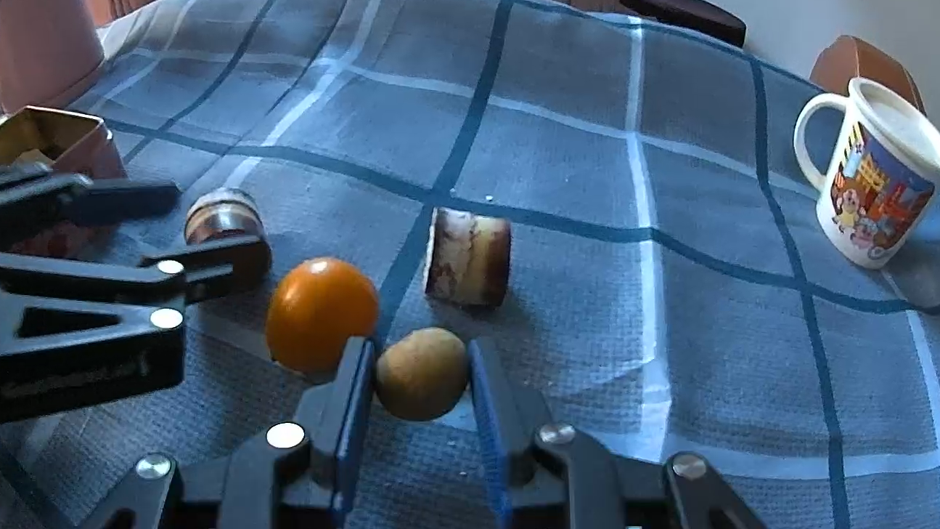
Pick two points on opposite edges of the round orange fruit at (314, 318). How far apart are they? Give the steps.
Real span ~ 4.2 cm
Opposite edges: (273, 360), (362, 271)
Span in pixels = sqrt((362 - 273)**2 + (360 - 271)**2) = 126 px
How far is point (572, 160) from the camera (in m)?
0.239
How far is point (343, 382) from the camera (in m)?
0.095
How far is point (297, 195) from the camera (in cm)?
21.2
